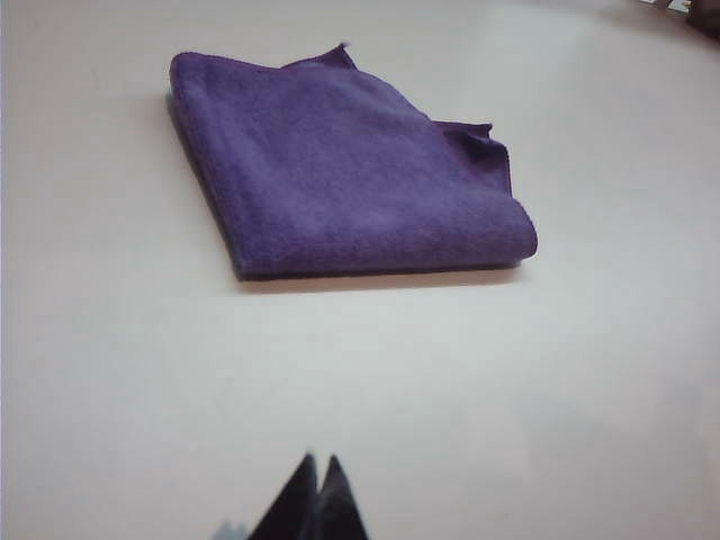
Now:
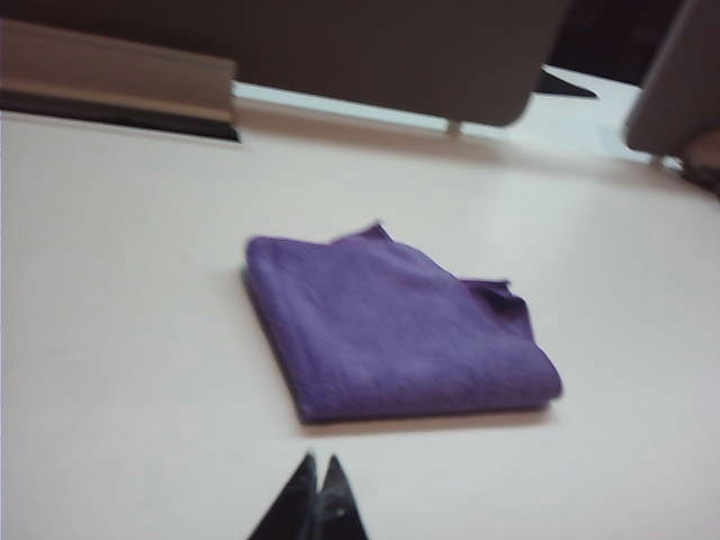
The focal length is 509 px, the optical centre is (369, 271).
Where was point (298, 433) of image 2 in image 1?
[235, 290]
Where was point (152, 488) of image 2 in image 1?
[54, 350]
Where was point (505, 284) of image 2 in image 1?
[487, 128]
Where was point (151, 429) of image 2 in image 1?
[52, 282]
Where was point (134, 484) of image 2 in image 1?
[31, 345]
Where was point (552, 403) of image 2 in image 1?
[524, 260]
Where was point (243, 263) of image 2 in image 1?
[169, 87]
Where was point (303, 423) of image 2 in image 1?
[240, 279]
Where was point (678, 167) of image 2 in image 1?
[685, 9]
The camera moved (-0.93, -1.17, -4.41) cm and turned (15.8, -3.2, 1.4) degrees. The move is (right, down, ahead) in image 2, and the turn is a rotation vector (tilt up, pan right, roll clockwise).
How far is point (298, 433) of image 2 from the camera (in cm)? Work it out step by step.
Same point in image 1: (235, 290)
Lens distortion: small
Without the rotation = (235, 290) rotated by (-15.8, 3.2, -1.4) degrees = (261, 438)
Parallax in x = 261 - 298 = -37 px
Pixels from centre = 261 - 369 = -108 px
Depth = (focal length · move right - pixels from centre · move ahead) / parallax = (509 · (-0.93) - (-108) · (-4.41)) / (-37) = (-473.37 - 476.28) / (-37) = -949.65 / (-37) = 25.7 cm
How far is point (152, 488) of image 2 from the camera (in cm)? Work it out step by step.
Same point in image 1: (54, 350)
Lens distortion: small
Without the rotation = (54, 350) rotated by (-15.8, 3.2, -1.4) degrees = (71, 507)
Parallax in x = 71 - 152 = -81 px
Pixels from centre = 71 - 369 = -298 px
Depth = (focal length · move right - pixels from centre · move ahead) / parallax = (509 · (-0.93) - (-298) · (-4.41)) / (-81) = (-473.37 - 1314.18) / (-81) = -1787.55 / (-81) = 22.1 cm
